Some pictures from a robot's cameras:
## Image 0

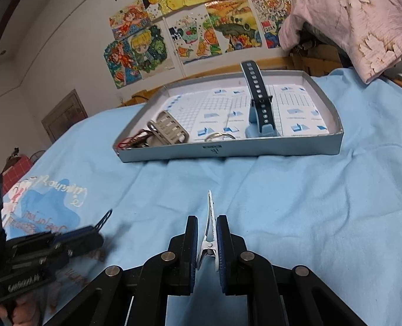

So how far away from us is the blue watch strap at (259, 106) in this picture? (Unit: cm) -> 18.4
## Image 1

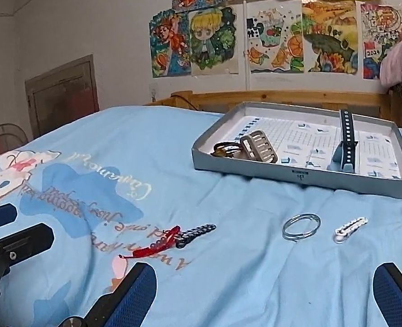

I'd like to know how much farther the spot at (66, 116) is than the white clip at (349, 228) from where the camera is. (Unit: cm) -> 166.5
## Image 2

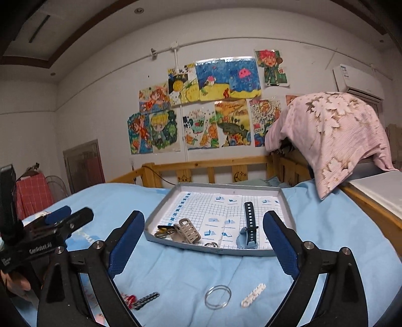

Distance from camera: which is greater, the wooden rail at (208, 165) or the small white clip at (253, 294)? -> wooden rail
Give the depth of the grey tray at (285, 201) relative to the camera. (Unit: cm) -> 38.8
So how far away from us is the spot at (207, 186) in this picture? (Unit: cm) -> 52.2
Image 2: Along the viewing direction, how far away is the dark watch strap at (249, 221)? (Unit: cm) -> 26.7
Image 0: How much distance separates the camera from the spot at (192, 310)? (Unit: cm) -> 9.5
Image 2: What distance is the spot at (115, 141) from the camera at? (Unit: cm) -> 137.1
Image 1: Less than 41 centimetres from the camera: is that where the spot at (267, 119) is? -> no
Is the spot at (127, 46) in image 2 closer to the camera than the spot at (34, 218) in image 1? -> no
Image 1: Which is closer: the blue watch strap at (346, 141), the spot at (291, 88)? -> blue watch strap at (346, 141)
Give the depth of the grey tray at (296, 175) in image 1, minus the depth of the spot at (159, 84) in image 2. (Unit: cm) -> -79.1
